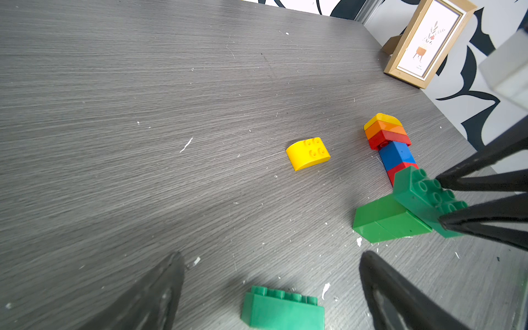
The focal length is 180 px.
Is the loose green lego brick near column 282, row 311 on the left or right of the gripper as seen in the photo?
right

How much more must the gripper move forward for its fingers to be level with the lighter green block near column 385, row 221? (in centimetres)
8.5

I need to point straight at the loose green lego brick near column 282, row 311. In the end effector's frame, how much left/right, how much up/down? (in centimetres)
right by 1.1 and down by 7.6

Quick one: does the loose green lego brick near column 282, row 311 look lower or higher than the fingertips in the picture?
lower

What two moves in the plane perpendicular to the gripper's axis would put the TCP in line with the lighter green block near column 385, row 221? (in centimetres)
right by 12.4 and down by 5.7

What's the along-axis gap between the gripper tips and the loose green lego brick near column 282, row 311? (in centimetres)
1.5

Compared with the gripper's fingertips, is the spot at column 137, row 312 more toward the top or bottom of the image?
bottom

